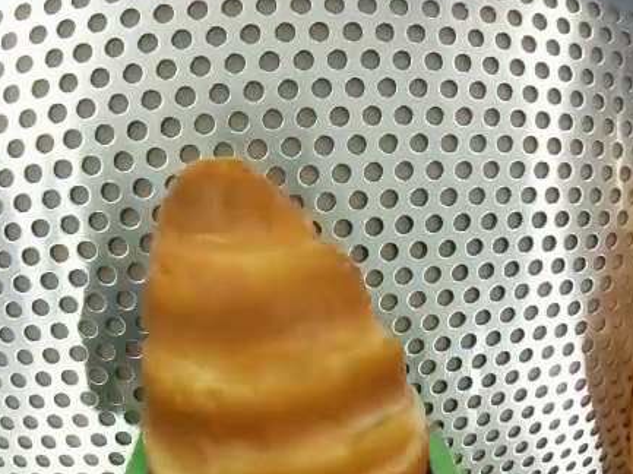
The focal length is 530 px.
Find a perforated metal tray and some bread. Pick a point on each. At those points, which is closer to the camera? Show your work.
Perforated metal tray: pixel (491, 116), depth ≈ 12.7 cm
Bread: pixel (284, 423), depth ≈ 9.3 cm
Comparison: 9.3 < 12.7
Answer: bread
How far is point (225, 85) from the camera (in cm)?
11.7
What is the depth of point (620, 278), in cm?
14.8
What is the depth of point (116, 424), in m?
0.143
